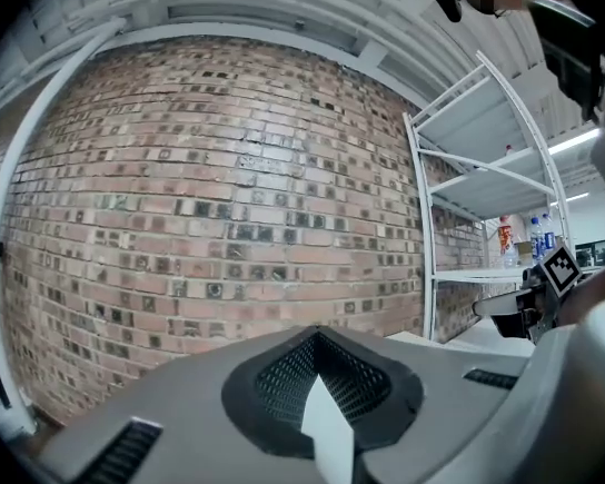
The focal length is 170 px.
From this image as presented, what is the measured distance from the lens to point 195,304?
448 mm

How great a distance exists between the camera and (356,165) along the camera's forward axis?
671 millimetres

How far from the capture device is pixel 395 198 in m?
0.713

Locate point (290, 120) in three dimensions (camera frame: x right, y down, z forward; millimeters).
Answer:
(-58, -506, 612)

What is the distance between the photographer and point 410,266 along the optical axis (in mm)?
688

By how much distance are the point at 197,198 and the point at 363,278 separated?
0.641 m

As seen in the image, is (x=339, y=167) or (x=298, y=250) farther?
(x=339, y=167)

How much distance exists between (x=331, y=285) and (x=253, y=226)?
331 mm

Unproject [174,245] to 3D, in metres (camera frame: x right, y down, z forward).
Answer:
(-0.390, 0.012, 0.451)

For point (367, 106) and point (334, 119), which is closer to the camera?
point (334, 119)

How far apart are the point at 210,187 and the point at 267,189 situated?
186mm

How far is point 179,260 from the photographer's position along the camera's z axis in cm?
45.1

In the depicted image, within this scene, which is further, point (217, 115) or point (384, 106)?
point (384, 106)

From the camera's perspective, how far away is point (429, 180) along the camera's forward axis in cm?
81.4

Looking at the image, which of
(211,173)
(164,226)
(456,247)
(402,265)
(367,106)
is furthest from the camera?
(456,247)

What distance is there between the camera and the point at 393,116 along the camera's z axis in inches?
32.36

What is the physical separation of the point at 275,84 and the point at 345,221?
0.738 m

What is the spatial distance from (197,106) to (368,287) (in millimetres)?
1000

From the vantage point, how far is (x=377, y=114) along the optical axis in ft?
2.552

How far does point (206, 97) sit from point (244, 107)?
0.178m

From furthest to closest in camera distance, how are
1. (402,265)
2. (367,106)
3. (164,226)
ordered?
(367,106) > (402,265) > (164,226)

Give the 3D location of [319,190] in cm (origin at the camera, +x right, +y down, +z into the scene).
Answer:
(6.2, -19.1, 60.5)

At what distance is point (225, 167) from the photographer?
0.520m
